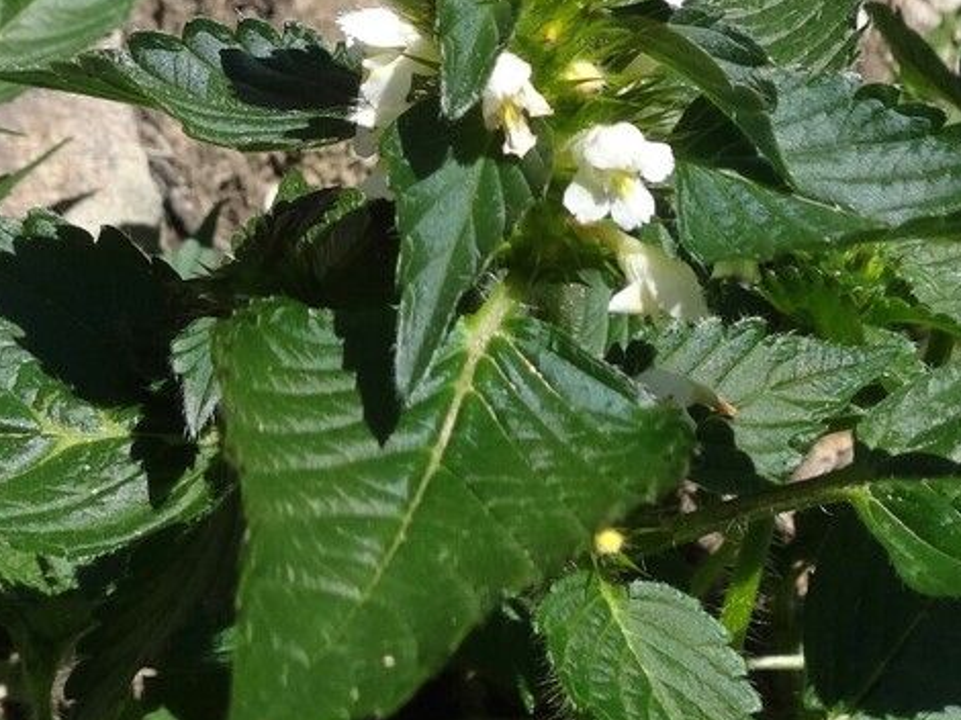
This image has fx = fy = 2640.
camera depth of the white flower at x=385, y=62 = 411 mm
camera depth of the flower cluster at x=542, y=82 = 414 mm
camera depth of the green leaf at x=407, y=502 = 379 mm
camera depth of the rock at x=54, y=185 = 723 mm
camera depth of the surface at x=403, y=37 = 409 mm
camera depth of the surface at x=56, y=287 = 467 mm
